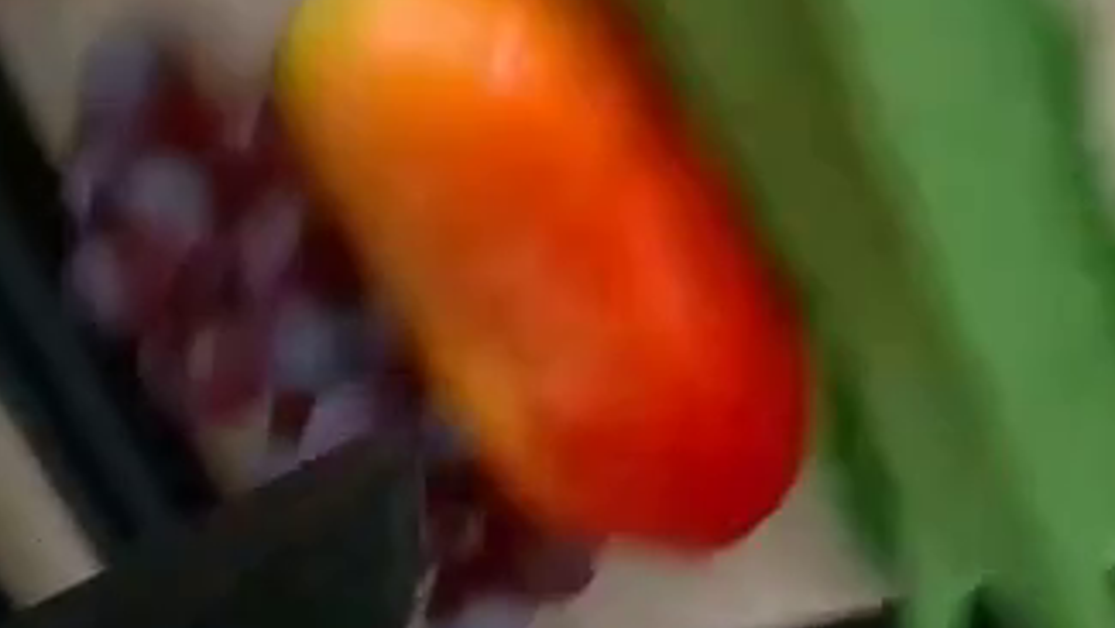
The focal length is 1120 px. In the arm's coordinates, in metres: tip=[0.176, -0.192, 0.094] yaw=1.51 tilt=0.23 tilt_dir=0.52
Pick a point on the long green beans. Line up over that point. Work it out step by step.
Long green beans: at (873, 180)
Where the gripper would land: (719, 193)
Offset right in the picture ≈ 0.023 m
Offset up in the picture ≈ 0.000 m
Picture right, in the arm's axes = (cos(yaw), sin(yaw)) = (cos(1.51), sin(1.51)) = (0.061, 0.998)
Picture up, in the arm's axes = (-sin(yaw), cos(yaw)) = (-0.998, 0.061)
Move = offset right × picture right + offset up × picture up = 0.023 × (0.061, 0.998) + 0.000 × (-0.998, 0.061) = (0.001, 0.023) m
Goal = tip + move = (0.176, -0.192) + (0.001, 0.023) = (0.177, -0.169) m
Length of the move = √(0.001² + 0.023²) = 0.023 m
Lined up before moving (within 0.02 m)? 0.023 ≥ 0.02, so no
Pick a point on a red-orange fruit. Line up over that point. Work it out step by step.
Red-orange fruit: at (547, 231)
Where the gripper would land: (719, 193)
Offset right in the picture ≈ -0.026 m
Offset up in the picture ≈ -0.001 m
Picture right, in the arm's axes = (cos(yaw), sin(yaw)) = (cos(1.51), sin(1.51)) = (0.061, 0.998)
Picture up, in the arm's axes = (-sin(yaw), cos(yaw)) = (-0.998, 0.061)
Move = offset right × picture right + offset up × picture up = -0.026 × (0.061, 0.998) + (-0.001) × (-0.998, 0.061) = (-0.001, -0.026) m
Goal = tip + move = (0.176, -0.192) + (-0.001, -0.026) = (0.175, -0.218) m
Length of the move = √((-0.001)² + (-0.026)²) = 0.026 m
Lined up before moving (within 0.02 m)? 0.026 ≥ 0.02, so no
